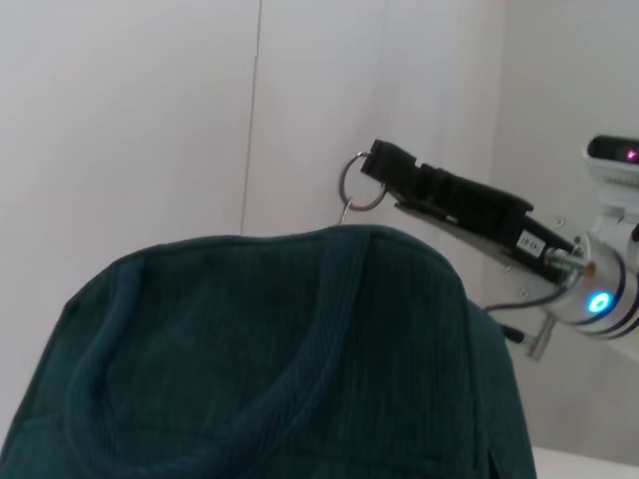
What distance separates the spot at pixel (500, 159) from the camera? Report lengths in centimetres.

175.9 centimetres

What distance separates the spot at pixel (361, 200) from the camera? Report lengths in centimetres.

105.6 centimetres

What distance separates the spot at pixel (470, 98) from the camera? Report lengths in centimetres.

154.1 centimetres

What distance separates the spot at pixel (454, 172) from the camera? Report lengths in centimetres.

147.3 centimetres

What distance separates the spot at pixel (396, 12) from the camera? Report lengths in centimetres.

112.3 centimetres

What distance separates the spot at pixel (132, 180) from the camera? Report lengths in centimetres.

61.1 centimetres

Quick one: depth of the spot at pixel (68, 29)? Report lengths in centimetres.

53.9 centimetres

